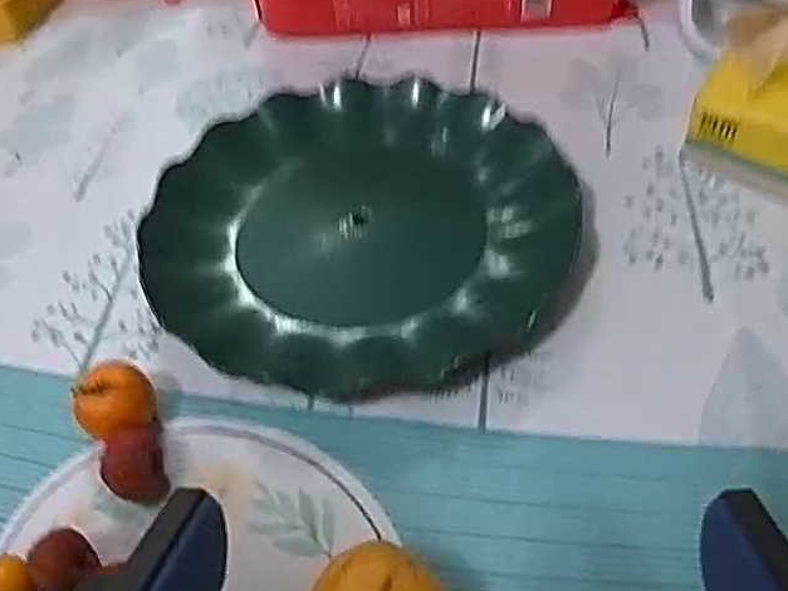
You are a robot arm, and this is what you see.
To tow the yellow tissue pack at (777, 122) further from the centre of the photo, which side of it should the rope be tied to, left or right? Right
Which way does the yellow tissue pack travel if it's shoved outward, away from the photo's middle, right or left? Right
